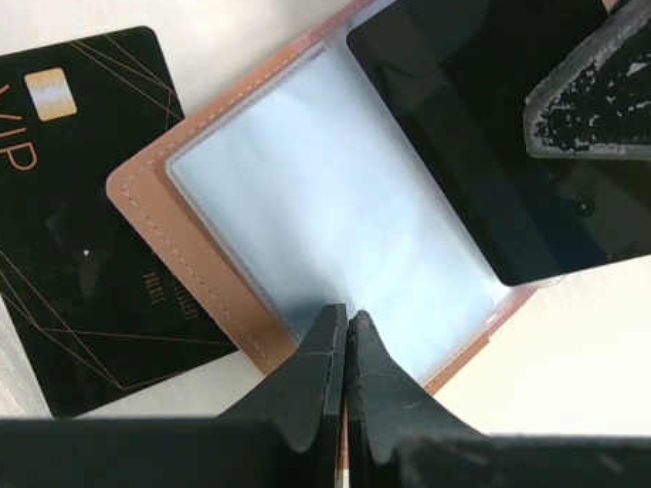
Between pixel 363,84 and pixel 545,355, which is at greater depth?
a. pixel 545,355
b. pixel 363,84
a
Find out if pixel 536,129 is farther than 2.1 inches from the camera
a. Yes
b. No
a
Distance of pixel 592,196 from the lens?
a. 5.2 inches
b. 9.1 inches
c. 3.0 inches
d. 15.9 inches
a
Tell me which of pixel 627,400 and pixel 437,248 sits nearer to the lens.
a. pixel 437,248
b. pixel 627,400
a
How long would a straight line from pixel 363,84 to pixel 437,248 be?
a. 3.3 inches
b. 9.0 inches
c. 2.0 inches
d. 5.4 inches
c
